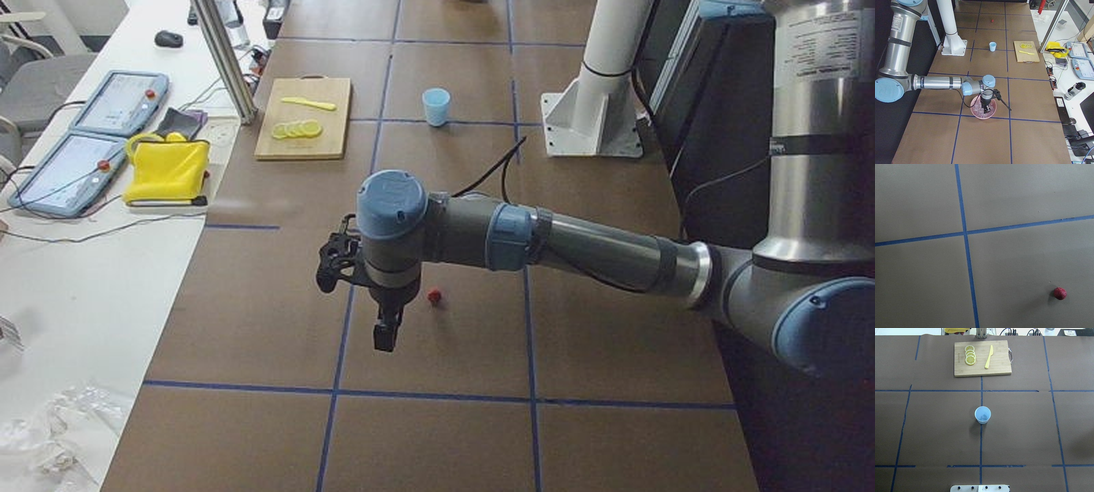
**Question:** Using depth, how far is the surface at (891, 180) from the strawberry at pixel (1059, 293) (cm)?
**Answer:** 52.3 cm

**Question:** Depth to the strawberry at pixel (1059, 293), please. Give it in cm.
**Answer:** 39.0 cm

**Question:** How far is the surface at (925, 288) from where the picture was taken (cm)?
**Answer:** 40.8 cm

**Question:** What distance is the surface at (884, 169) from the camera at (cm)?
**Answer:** 42.5 cm

